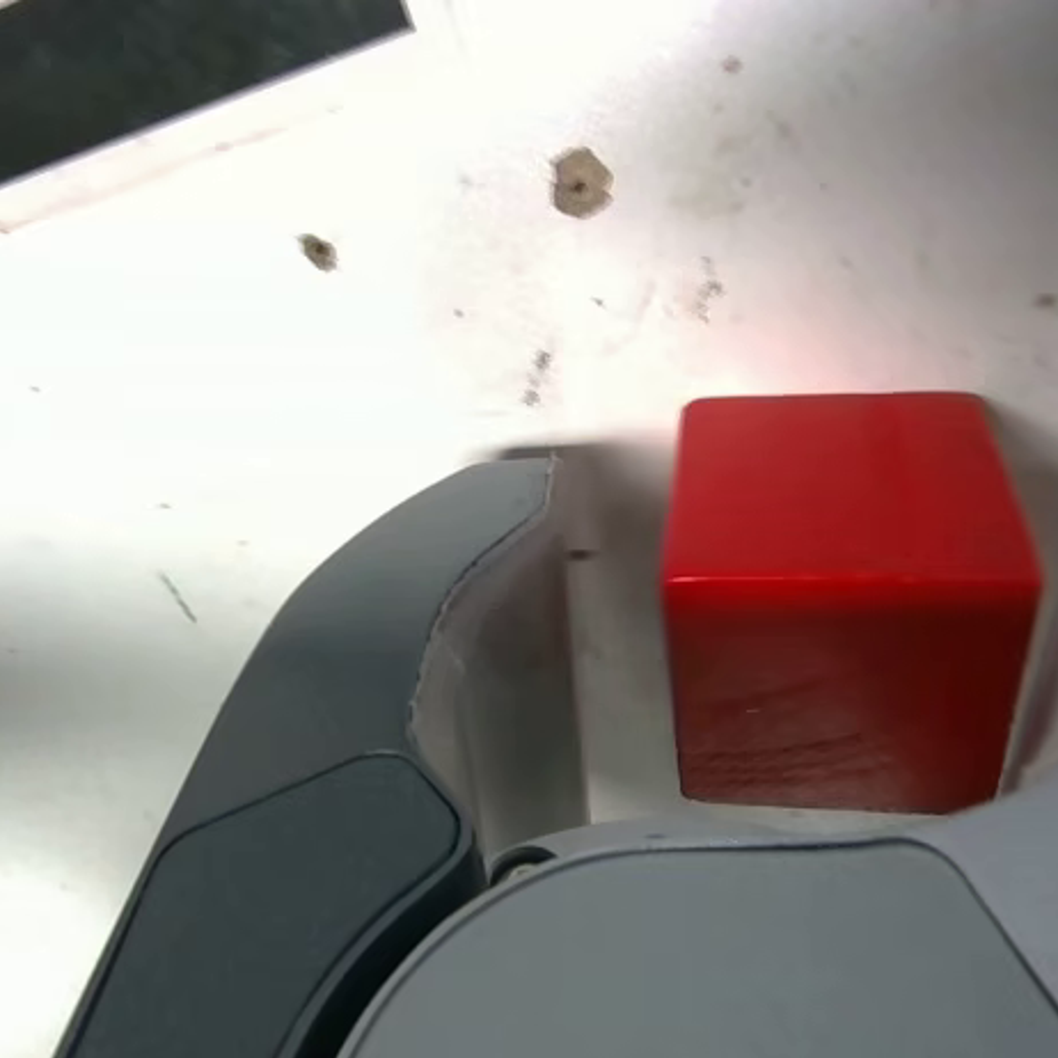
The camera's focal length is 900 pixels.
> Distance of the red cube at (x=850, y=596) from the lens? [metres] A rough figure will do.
0.09 metres.
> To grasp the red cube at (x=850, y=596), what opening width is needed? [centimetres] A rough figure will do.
4 centimetres.
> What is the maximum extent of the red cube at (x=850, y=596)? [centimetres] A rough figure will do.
5 centimetres.
